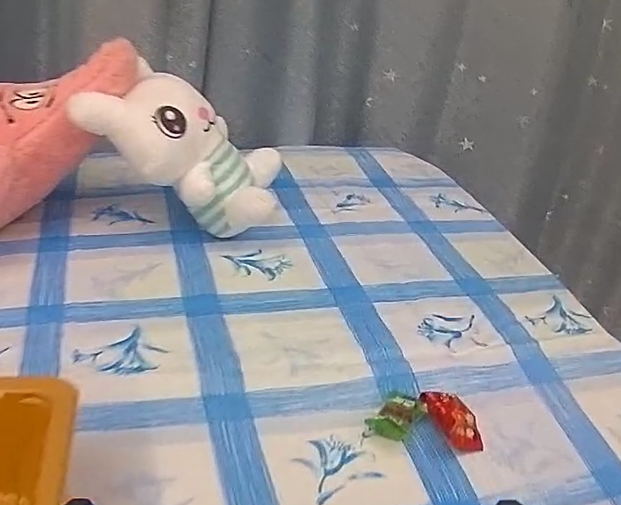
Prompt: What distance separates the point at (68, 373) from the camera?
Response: Seen from the camera, the point at (68, 373) lies at a depth of 15.9 in.

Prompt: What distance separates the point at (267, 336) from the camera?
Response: Seen from the camera, the point at (267, 336) lies at a depth of 18.3 in.

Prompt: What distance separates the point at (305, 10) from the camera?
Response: Seen from the camera, the point at (305, 10) lies at a depth of 28.6 in.

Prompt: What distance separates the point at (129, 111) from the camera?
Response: Seen from the camera, the point at (129, 111) lies at a depth of 20.0 in.

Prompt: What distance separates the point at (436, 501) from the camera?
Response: Seen from the camera, the point at (436, 501) lies at a depth of 13.8 in.

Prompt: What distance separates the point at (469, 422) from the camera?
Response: Seen from the camera, the point at (469, 422) lies at a depth of 15.4 in.

